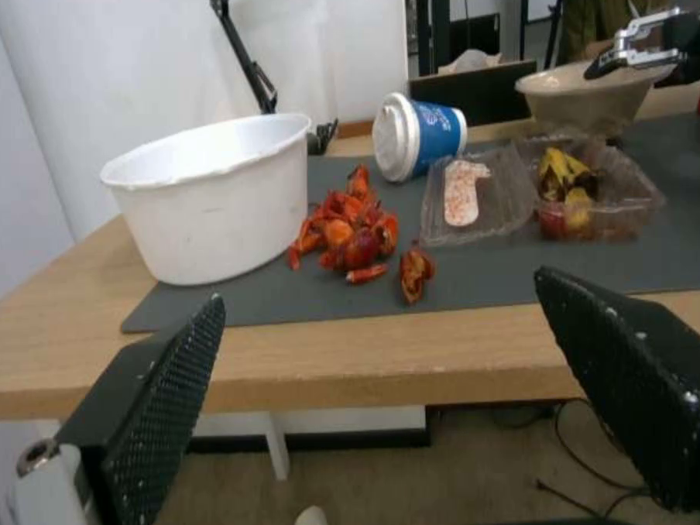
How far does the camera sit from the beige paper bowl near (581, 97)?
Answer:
478 millimeters
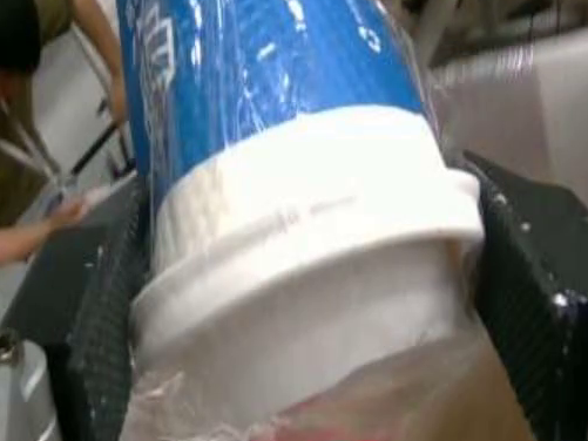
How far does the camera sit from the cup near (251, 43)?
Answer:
108 millimeters
